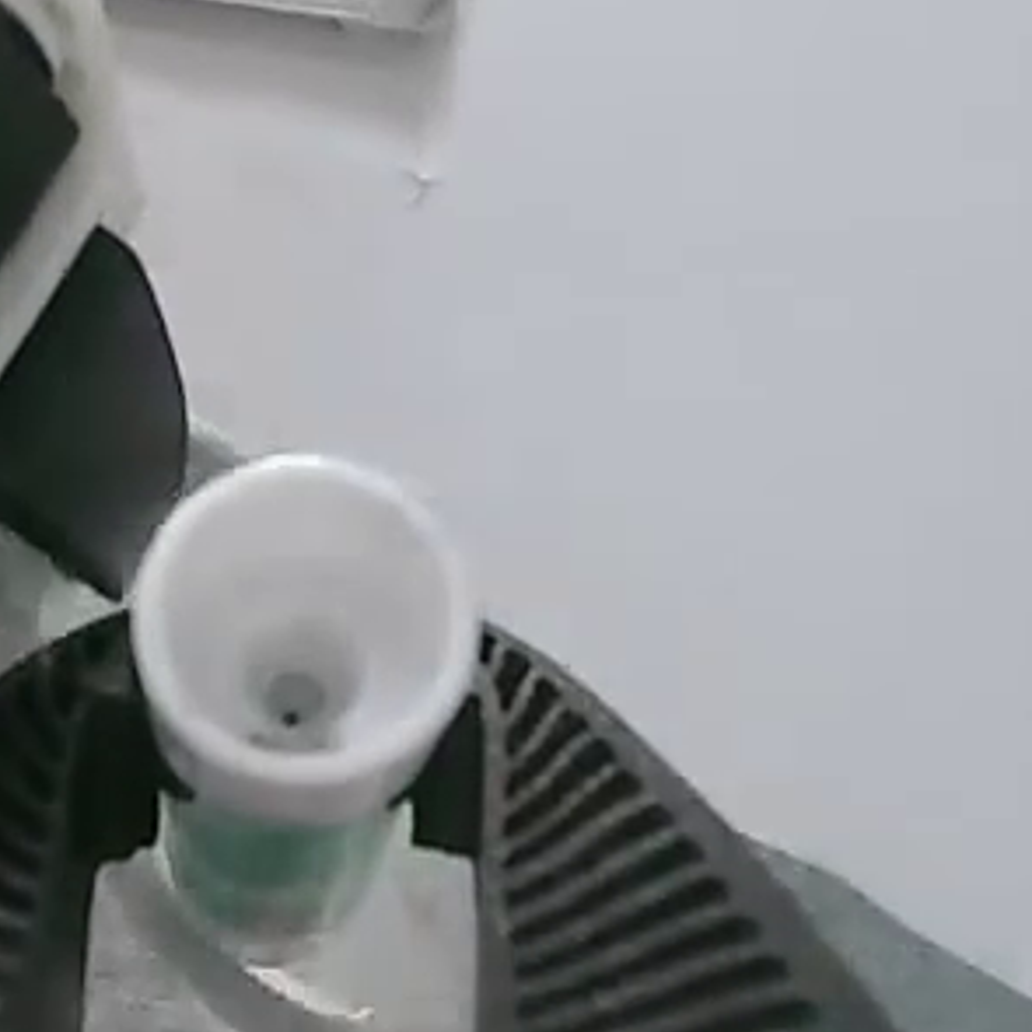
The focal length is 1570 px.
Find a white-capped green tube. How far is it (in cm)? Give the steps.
Location: (288, 627)
Endpoints: (152, 722), (474, 681)
Apparent size = √((474 - 152)² + (722 - 681)²) = 325 px
Physical size ≈ 2.3 cm
Depth = focal length · physical size / apparent size = 1570 · 2.3 / 325 = 11.1 cm
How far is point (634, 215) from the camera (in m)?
0.576
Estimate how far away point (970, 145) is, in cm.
48.2
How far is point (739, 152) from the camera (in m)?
0.543
